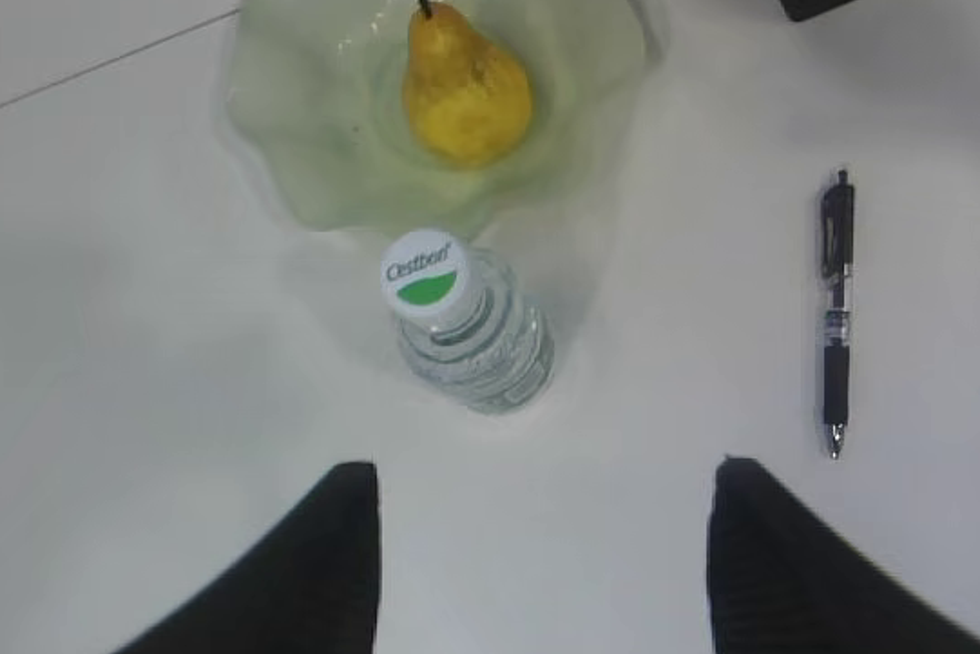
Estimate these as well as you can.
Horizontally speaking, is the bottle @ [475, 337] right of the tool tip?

nope

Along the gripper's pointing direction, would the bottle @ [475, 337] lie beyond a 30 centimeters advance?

nope

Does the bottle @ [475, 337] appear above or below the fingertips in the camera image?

above

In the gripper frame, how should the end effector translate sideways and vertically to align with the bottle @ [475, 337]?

left by 2.2 centimeters, down by 6.2 centimeters

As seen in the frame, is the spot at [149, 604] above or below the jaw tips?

below

